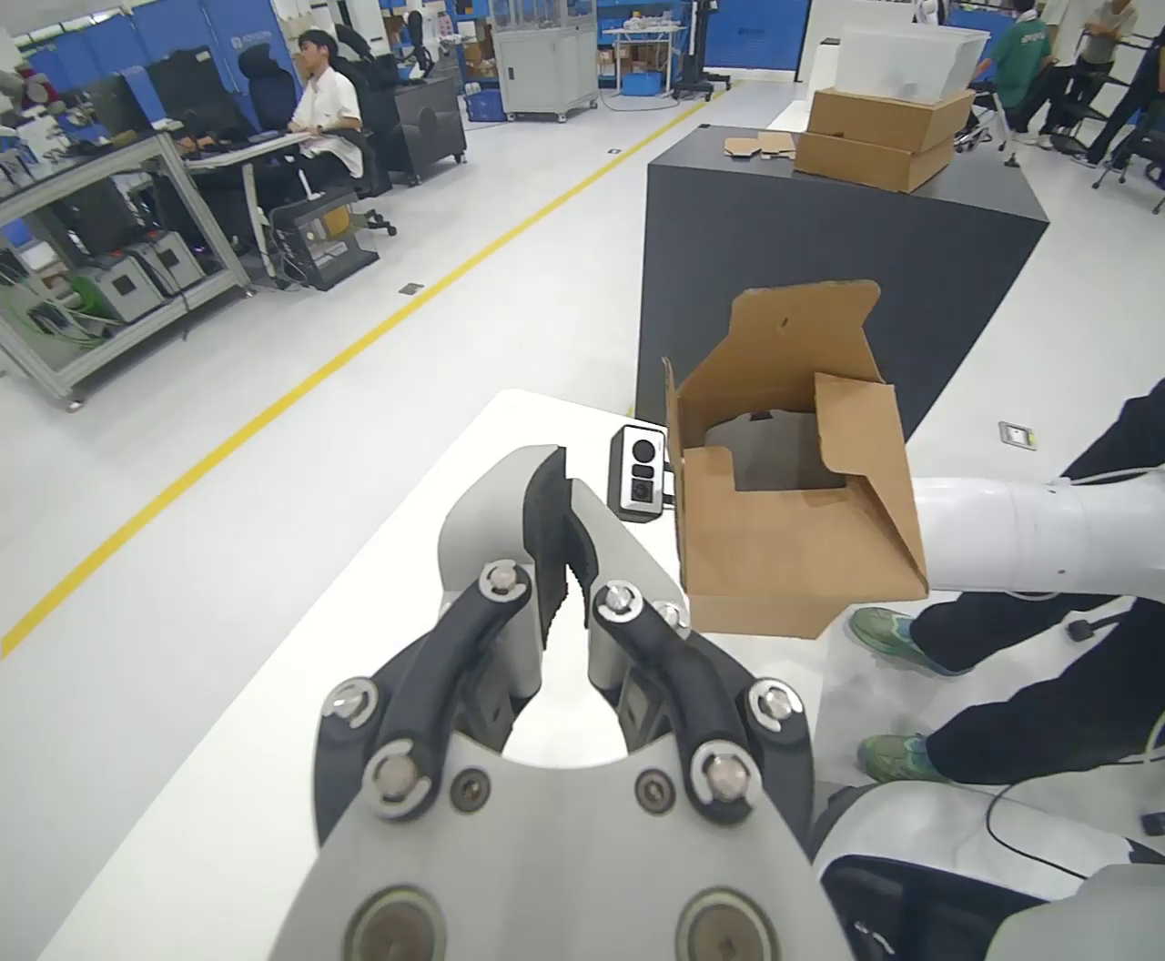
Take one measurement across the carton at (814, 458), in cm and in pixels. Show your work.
Actual span ≈ 8.1 cm
Edges: (675, 479), (903, 446)
Span in pixels = √((903 − 675)² + (479 − 446)²) = 230 px
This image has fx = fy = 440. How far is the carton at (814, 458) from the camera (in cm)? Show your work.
Depth = focal length × actual span ÷ span in pixels = 440 × 8.1 ÷ 230 = 15.5 cm
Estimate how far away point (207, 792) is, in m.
0.43
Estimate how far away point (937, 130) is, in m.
0.69
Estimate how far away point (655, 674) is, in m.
0.07
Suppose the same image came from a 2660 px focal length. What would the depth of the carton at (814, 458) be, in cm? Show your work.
Depth = focal length × actual span ÷ span in pixels = 2660 × 8.1 ÷ 230 = 93.7 cm
